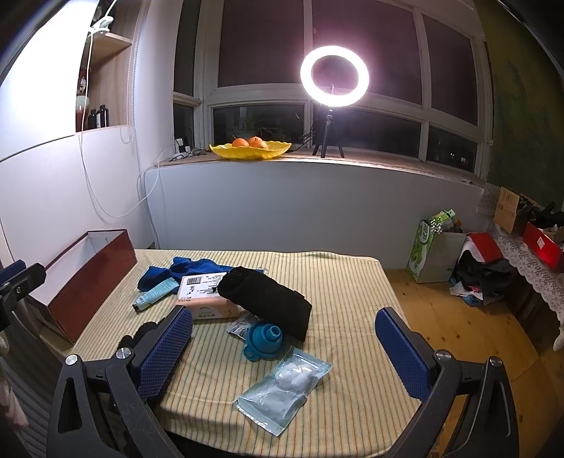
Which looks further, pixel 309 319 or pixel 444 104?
pixel 444 104

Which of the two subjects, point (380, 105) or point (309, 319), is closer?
point (309, 319)

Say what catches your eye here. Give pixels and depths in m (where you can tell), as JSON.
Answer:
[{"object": "teal silicone funnel", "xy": [262, 338], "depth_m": 0.284}, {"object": "striped yellow cover", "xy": [345, 310], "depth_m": 0.378}, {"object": "ring light", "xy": [334, 75]}, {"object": "pink wrapped pack", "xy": [208, 299], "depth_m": 0.332}, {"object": "fruit bowl", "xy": [250, 148], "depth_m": 0.659}, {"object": "black fabric pouch", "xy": [271, 302], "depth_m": 0.324}]

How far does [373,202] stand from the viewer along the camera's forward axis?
2.436 ft

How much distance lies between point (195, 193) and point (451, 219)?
0.980 metres

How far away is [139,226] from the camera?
736 millimetres

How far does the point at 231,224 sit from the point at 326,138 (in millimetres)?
483

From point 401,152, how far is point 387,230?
0.926m

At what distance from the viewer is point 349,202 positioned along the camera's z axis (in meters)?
0.748

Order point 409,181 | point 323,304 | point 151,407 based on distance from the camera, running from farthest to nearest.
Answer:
point 409,181
point 323,304
point 151,407

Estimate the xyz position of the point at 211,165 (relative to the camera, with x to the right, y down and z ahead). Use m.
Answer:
(-0.252, -0.277, 0.703)

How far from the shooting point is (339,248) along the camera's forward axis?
0.838 meters

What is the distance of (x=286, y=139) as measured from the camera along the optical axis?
1277 mm

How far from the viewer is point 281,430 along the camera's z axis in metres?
0.191

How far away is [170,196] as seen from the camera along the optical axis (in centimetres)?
75.9

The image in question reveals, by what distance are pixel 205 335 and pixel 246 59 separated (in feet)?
5.164

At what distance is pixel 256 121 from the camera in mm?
1205

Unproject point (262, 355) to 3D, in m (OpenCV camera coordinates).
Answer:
(-0.029, 0.159, 0.285)
